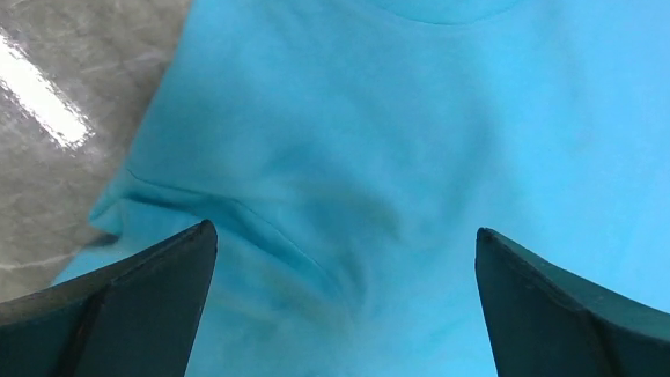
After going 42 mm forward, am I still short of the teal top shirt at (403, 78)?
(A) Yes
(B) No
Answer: (A)
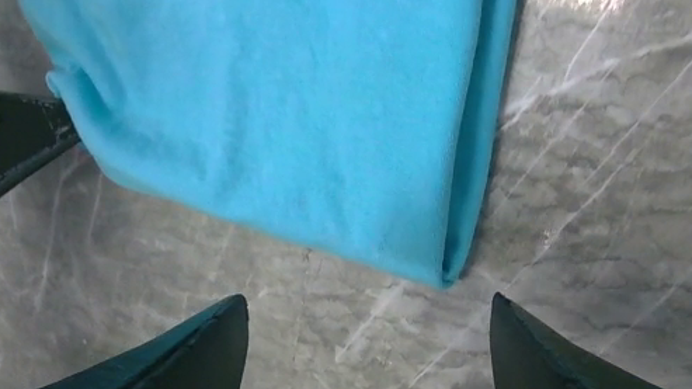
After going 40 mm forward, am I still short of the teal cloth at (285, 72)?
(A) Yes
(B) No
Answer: (A)
